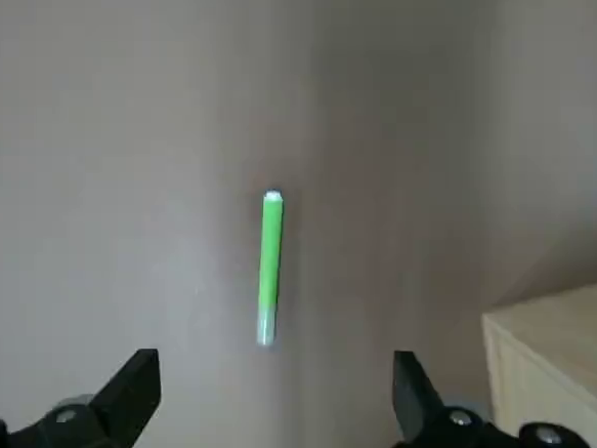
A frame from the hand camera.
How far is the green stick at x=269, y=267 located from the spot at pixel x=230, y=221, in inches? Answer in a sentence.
The spot at pixel x=230, y=221 lies at a distance from the green stick at x=269, y=267 of about 2.0 inches.
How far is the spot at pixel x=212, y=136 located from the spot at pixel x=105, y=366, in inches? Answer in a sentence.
The spot at pixel x=105, y=366 lies at a distance from the spot at pixel x=212, y=136 of about 8.7 inches.
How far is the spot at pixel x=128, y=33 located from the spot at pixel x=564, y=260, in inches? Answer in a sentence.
The spot at pixel x=564, y=260 lies at a distance from the spot at pixel x=128, y=33 of about 16.4 inches.
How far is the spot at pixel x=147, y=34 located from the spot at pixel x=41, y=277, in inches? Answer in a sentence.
The spot at pixel x=41, y=277 lies at a distance from the spot at pixel x=147, y=34 of about 8.6 inches.
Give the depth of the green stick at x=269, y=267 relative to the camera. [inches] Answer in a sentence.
The distance between the lens and the green stick at x=269, y=267 is 13.3 inches.
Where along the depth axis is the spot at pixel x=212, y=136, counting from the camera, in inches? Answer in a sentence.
In this image, the depth of the spot at pixel x=212, y=136 is roughly 12.7 inches.
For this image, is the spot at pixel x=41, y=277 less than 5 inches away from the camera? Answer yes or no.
No
